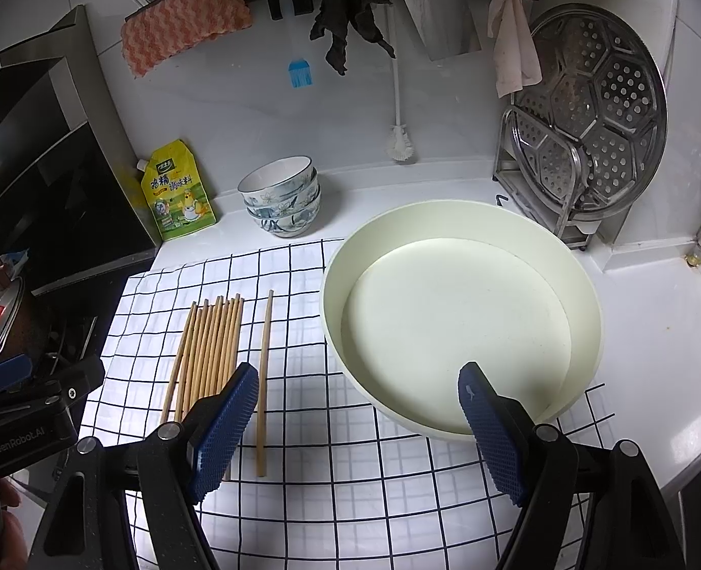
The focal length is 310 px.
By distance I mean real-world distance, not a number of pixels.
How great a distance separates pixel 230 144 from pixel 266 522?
544 mm

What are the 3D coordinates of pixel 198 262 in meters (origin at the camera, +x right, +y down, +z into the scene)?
(-0.243, -0.037, 0.459)

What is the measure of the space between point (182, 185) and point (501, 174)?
589 mm

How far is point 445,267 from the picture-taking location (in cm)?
37.3

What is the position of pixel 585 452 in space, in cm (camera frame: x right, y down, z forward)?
(6.7, 4.8, 6.1)

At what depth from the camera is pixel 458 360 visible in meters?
0.29

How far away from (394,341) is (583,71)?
1.374 ft

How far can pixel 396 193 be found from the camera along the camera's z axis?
1.752ft

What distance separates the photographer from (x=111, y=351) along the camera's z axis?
0.37m

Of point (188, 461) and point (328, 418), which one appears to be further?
point (328, 418)

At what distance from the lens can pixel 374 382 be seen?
0.29 m

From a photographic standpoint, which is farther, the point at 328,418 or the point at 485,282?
the point at 485,282

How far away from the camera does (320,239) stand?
1.440ft

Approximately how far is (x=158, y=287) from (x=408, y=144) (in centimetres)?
47.6

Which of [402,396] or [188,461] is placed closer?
[188,461]

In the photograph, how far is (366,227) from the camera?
0.36 metres

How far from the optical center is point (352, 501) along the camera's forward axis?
23.6 centimetres
